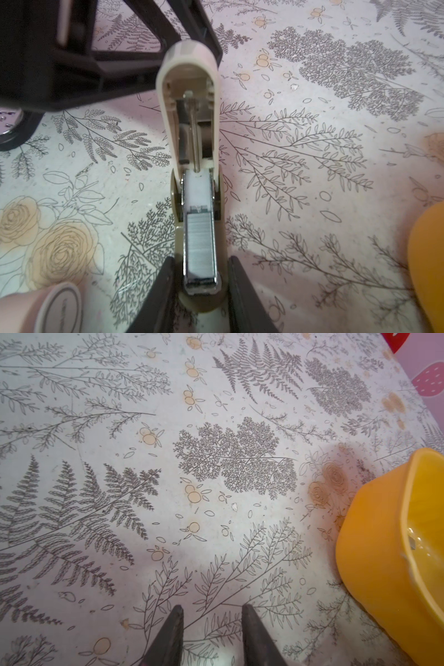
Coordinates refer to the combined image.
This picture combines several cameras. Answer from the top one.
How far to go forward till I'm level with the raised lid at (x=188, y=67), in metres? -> About 0.016m
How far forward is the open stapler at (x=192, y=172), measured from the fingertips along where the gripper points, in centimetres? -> About 2.4cm
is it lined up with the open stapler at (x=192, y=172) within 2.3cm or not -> Nope
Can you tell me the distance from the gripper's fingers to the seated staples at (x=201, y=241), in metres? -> About 0.015m
